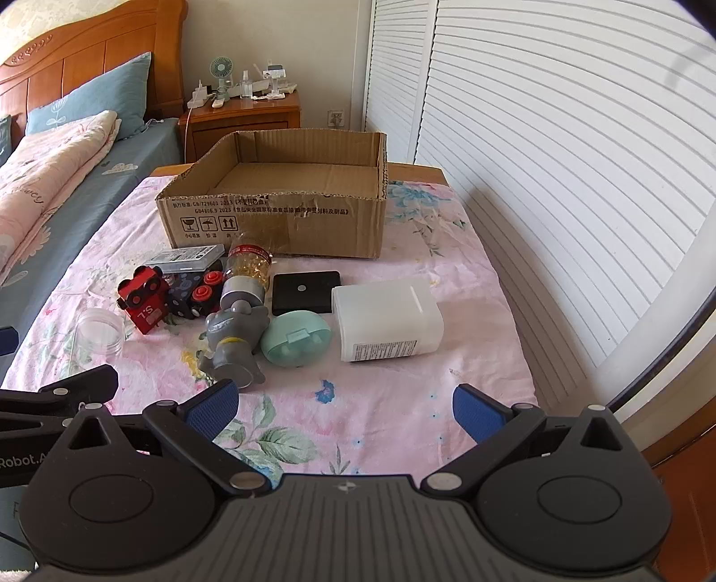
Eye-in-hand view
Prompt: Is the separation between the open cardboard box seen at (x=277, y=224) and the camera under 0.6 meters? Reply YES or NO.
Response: YES

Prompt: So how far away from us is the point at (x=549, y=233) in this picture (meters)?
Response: 0.420

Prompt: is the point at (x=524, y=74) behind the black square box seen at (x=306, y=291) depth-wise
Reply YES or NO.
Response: YES

